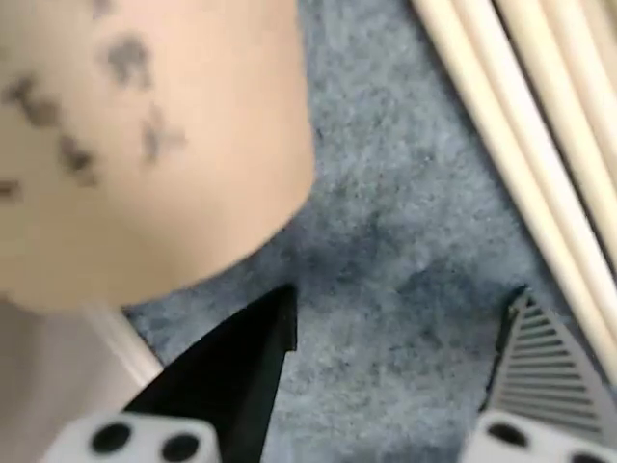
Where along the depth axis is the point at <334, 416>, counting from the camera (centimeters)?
About 17.0 centimeters from the camera.
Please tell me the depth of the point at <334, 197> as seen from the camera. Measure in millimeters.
Looks like 125 millimeters.
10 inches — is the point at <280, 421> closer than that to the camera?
Yes.
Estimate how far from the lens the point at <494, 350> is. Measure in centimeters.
Depth: 14.9 centimeters.
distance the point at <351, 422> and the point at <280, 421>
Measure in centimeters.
2.8 centimeters
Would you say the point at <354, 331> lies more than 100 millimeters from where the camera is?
Yes.
